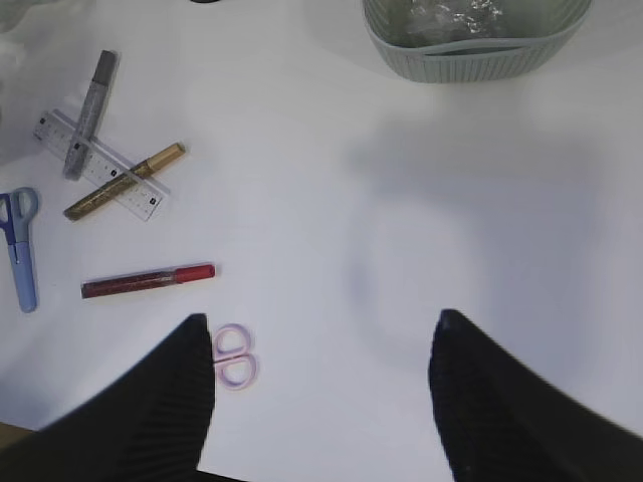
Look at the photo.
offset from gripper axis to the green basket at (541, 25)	7 in to the right, then 2 in up
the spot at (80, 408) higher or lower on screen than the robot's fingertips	lower
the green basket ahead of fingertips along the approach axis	12 in
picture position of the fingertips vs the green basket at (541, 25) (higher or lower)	lower
